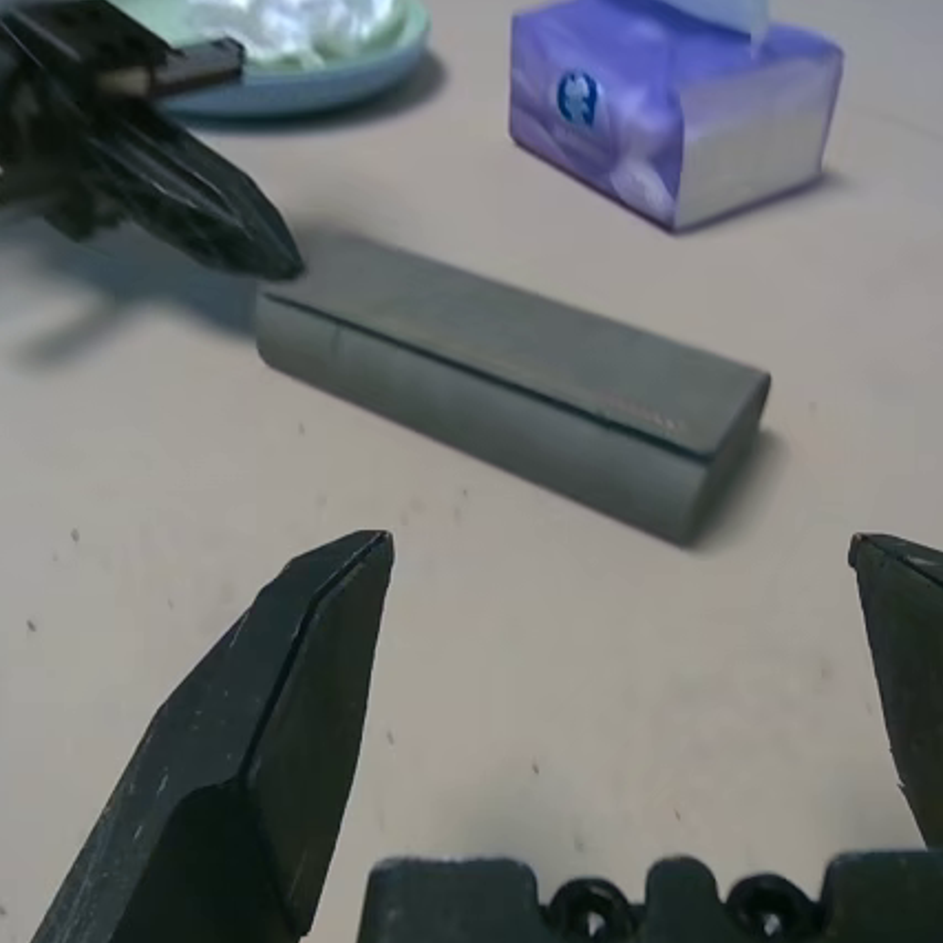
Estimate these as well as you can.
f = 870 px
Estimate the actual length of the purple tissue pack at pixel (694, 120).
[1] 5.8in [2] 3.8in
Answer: [1]
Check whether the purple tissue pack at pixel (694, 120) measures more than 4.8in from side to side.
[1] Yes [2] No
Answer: [2]
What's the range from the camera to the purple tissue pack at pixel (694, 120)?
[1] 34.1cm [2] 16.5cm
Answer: [1]
